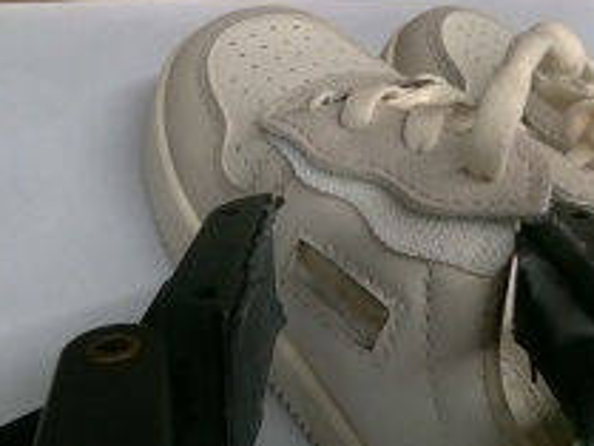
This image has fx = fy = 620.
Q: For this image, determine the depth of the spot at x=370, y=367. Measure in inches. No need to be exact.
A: 4in
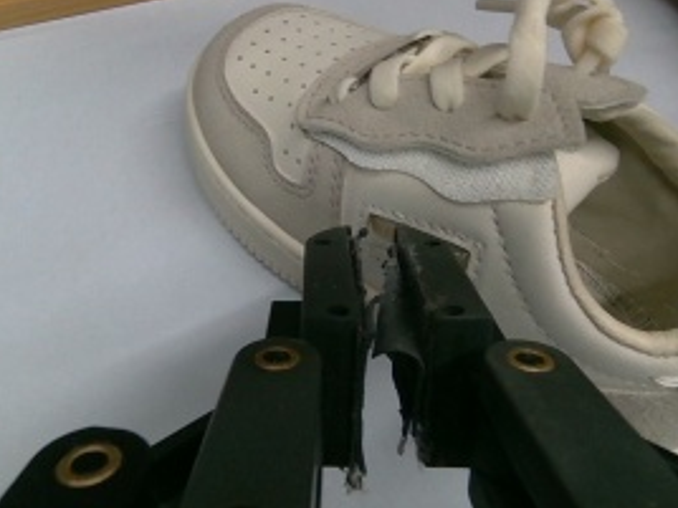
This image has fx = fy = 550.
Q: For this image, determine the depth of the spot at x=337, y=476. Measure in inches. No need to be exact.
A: 5in
